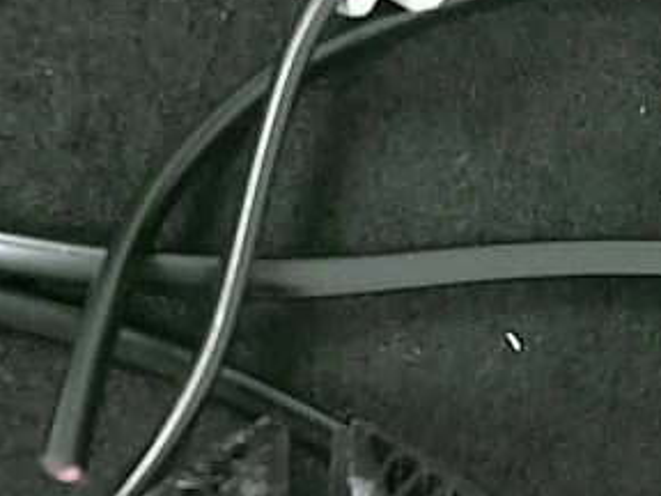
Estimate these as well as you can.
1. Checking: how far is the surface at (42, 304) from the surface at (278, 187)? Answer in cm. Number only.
3.2
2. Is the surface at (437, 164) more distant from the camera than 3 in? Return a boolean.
True
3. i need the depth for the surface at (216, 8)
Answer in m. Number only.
0.134
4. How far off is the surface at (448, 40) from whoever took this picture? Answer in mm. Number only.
141
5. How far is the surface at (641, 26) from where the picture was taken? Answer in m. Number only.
0.147
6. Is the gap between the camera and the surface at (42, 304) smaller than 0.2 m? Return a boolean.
True
